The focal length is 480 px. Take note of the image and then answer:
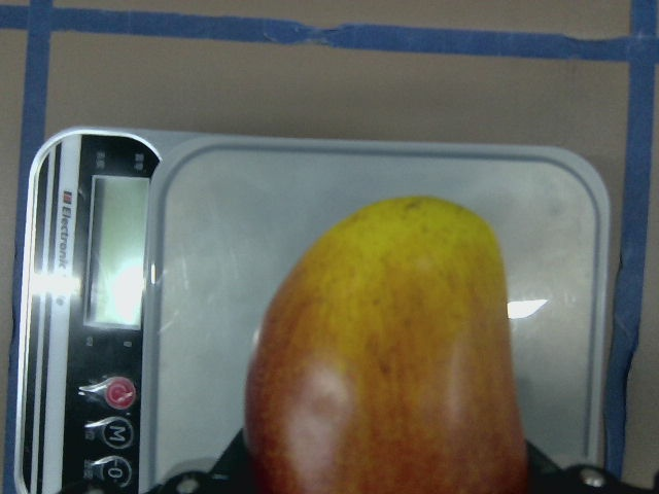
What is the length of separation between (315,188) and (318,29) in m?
0.078

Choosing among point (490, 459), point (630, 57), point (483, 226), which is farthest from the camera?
point (630, 57)

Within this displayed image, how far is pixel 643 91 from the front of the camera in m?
0.185

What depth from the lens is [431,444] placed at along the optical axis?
4.08 inches

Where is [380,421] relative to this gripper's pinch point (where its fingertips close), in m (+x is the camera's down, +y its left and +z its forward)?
(-0.020, 0.002, -0.056)

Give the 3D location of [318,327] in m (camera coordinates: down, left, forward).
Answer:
(0.019, 0.003, 0.115)

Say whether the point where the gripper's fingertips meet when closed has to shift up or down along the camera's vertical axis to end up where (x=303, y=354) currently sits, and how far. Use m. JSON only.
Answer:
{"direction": "up", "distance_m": 0.032}

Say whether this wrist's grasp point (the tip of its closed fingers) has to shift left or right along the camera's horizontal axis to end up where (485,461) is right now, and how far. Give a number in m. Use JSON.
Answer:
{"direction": "right", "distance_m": 0.021}

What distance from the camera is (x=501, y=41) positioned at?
0.188 metres

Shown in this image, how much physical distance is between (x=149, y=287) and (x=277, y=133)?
0.078 meters

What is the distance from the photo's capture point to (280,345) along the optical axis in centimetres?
12.0

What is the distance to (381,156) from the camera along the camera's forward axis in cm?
15.2

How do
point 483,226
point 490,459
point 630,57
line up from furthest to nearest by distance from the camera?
point 630,57 → point 483,226 → point 490,459

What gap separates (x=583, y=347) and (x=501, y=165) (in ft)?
0.206

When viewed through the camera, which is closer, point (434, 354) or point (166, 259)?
point (434, 354)

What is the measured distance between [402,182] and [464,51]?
74 mm

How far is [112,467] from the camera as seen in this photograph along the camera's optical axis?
0.171 m

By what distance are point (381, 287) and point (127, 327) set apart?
103mm

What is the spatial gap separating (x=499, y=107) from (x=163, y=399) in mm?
165

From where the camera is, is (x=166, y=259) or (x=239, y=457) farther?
(x=166, y=259)

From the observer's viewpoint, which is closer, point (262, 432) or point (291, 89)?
point (262, 432)

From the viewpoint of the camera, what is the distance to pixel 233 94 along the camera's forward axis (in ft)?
0.630

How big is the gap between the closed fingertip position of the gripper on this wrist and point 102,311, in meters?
0.102

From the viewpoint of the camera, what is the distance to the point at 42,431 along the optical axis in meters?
0.173

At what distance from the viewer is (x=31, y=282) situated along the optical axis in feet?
0.567

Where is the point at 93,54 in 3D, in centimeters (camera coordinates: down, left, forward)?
(-7.9, 9.7, 19.4)

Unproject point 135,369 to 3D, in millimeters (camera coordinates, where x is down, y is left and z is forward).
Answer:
(43, 70, 170)
